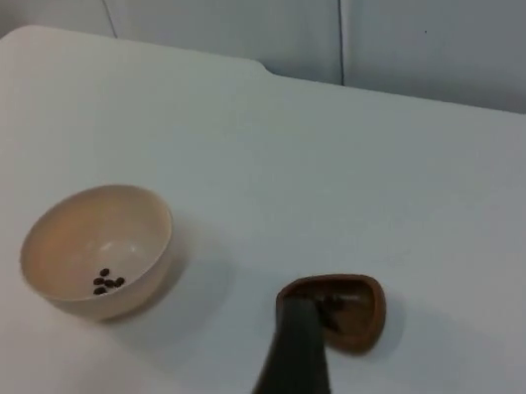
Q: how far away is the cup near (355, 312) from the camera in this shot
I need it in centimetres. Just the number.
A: 53.9
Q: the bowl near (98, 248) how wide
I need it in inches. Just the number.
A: 5.7
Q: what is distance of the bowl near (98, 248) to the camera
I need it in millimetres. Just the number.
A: 637
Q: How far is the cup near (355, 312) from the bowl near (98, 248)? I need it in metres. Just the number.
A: 0.273
